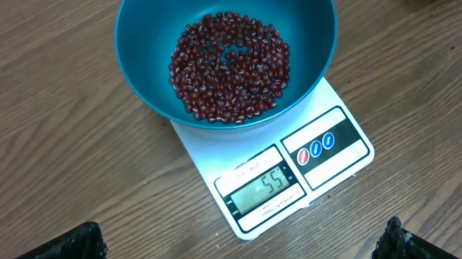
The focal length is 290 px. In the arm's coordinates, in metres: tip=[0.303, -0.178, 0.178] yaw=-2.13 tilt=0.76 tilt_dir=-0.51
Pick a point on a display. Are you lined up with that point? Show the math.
Display: at (269, 184)
Where the gripper would land, going straight down: (252, 231)
Error right in the image ≈ 0.015 m
Error up in the image ≈ 0.041 m
Image right, in the arm's axes = (cos(yaw), sin(yaw)) = (cos(-2.13), sin(-2.13)) = (-0.531, -0.848)
Image up, in the arm's axes = (-sin(yaw), cos(yaw)) = (0.848, -0.531)
Move = error right * image right + error up * image up = 0.015 * (-0.531, -0.848) + 0.041 * (0.848, -0.531) = (0.027, -0.034) m
Target = tip + move = (0.303, -0.178) + (0.027, -0.034) = (0.330, -0.212) m
Distance to move = sqrt(0.027^2 + (-0.034)^2) = 0.043 m
Lined up (within 0.02 m)? 0.043 >= 0.02, so no
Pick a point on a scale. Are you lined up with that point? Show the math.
Scale: at (271, 165)
Where the gripper would land, going straight down: (252, 231)
Error right in the image ≈ 0.018 m
Error up in the image ≈ 0.058 m
Image right, in the arm's axes = (cos(yaw), sin(yaw)) = (cos(-2.13), sin(-2.13)) = (-0.531, -0.848)
Image up, in the arm's axes = (-sin(yaw), cos(yaw)) = (0.848, -0.531)
Move = error right * image right + error up * image up = 0.018 * (-0.531, -0.848) + 0.058 * (0.848, -0.531) = (0.040, -0.046) m
Target = tip + move = (0.303, -0.178) + (0.040, -0.046) = (0.343, -0.224) m
Distance to move = sqrt(0.040^2 + (-0.046)^2) = 0.061 m
Lined up (within 0.02 m)? 0.061 >= 0.02, so no
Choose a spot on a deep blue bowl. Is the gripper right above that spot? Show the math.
Deep blue bowl: at (168, 2)
Where the gripper would land, going straight down: (252, 231)
Error right in the image ≈ -0.075 m
Error up in the image ≈ 0.197 m
Image right, in the arm's axes = (cos(yaw), sin(yaw)) = (cos(-2.13), sin(-2.13)) = (-0.531, -0.848)
Image up, in the arm's axes = (-sin(yaw), cos(yaw)) = (0.848, -0.531)
Move = error right * image right + error up * image up = -0.075 * (-0.531, -0.848) + 0.197 * (0.848, -0.531) = (0.207, -0.041) m
Target = tip + move = (0.303, -0.178) + (0.207, -0.041) = (0.510, -0.219) m
Distance to move = sqrt(0.207^2 + (-0.041)^2) = 0.211 m
Lined up (within 0.02 m)? 0.211 >= 0.02, so no
